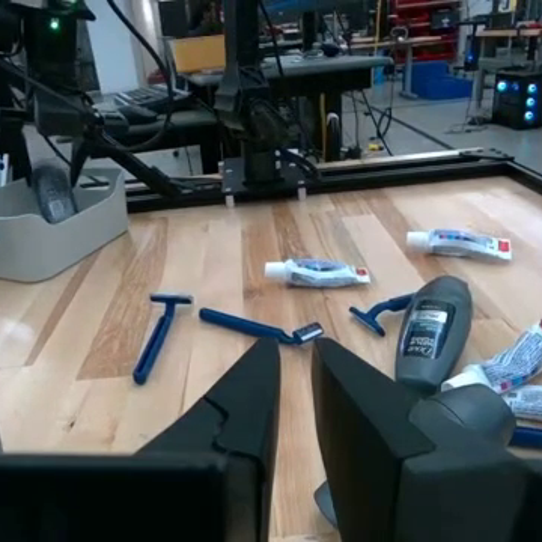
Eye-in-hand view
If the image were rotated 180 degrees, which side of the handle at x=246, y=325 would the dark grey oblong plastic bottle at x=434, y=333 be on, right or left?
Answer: Left
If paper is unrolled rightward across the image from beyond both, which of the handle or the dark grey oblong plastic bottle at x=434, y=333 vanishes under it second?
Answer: The dark grey oblong plastic bottle
